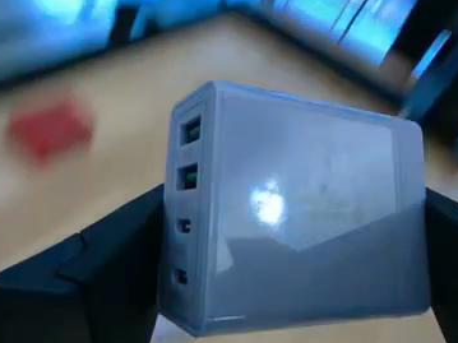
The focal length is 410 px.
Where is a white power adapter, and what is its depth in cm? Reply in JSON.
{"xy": [294, 248], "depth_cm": 7.9}
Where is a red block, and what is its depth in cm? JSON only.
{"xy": [50, 128], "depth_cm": 34.4}
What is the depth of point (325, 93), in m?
0.585
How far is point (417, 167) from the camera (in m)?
0.097
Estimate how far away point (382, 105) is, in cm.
59.3
